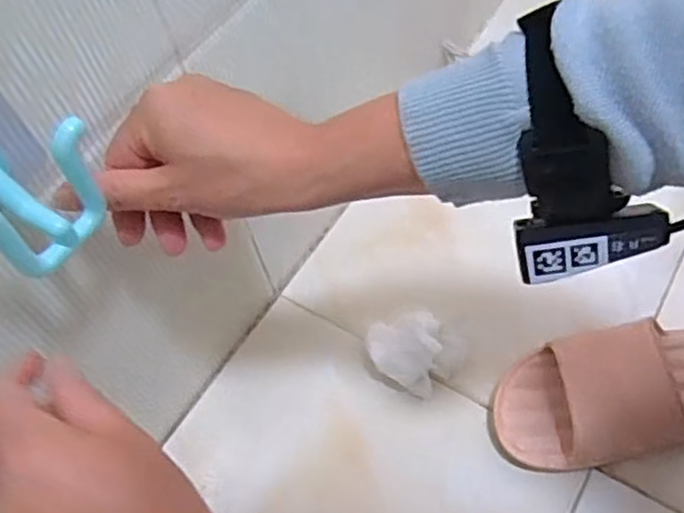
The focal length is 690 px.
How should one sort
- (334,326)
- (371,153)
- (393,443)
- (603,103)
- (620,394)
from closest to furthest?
(603,103)
(371,153)
(620,394)
(393,443)
(334,326)

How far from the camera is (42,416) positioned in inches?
11.28

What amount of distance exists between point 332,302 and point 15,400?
38.1 cm

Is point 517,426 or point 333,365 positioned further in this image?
point 333,365

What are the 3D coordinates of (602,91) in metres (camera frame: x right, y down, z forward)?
(0.101, -0.064, 0.261)

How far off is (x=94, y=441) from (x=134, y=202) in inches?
4.61

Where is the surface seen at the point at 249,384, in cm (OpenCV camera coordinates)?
(-7.8, 10.9, 60.3)

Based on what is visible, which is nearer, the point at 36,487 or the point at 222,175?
the point at 36,487

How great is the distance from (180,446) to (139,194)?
0.985 ft

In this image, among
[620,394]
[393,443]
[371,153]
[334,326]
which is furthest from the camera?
[334,326]

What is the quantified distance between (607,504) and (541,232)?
0.992 feet

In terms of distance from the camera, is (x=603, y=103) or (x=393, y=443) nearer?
(x=603, y=103)

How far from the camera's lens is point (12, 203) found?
1.087 ft

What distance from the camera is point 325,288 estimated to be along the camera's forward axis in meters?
0.650

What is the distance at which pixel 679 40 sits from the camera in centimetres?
24.6

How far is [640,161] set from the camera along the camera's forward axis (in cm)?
27.0

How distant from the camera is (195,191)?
34.0cm

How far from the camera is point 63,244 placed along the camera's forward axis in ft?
1.100

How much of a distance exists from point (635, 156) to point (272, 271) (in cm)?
42.0

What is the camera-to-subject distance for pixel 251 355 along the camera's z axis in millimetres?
617

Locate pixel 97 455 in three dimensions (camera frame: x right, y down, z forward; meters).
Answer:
(-0.096, 0.078, 0.286)

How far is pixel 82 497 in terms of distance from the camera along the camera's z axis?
0.898ft
